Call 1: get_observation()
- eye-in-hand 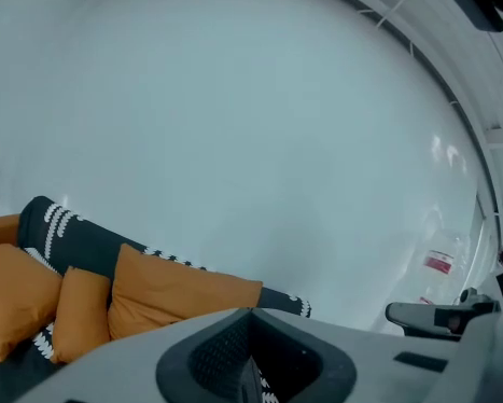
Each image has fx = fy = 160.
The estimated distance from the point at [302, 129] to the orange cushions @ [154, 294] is 32.9in.
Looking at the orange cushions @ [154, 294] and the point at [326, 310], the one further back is the point at [326, 310].
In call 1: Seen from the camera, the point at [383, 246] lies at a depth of 28.9in.
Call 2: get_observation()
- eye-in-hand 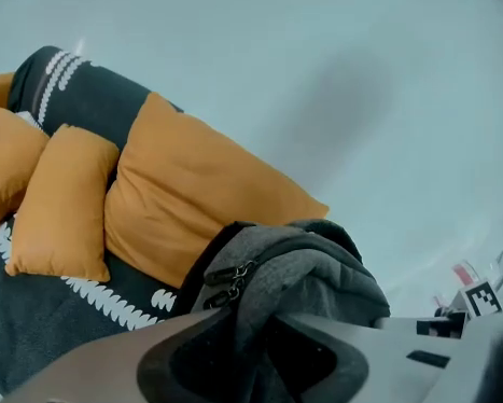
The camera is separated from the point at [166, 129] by 11.9in.
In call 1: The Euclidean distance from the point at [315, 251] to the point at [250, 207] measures 14.1in.
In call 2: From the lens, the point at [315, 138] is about 17.4in away.
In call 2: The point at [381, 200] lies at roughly 20.2in from the camera.
